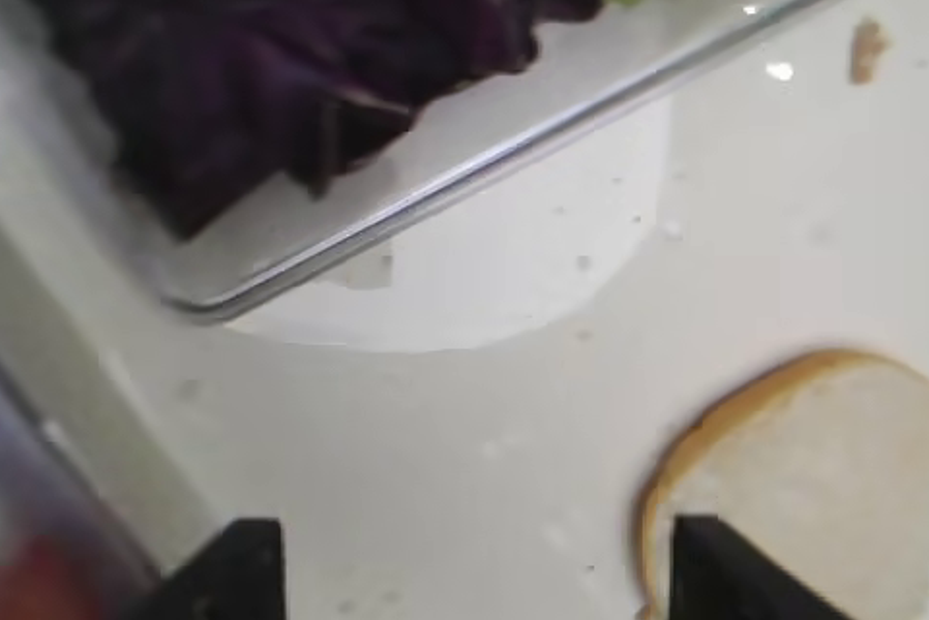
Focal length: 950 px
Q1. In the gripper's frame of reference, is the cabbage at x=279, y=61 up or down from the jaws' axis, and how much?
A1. up 60 millimetres

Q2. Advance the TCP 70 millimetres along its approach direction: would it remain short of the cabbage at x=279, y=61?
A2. nope

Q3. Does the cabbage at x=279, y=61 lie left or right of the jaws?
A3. left

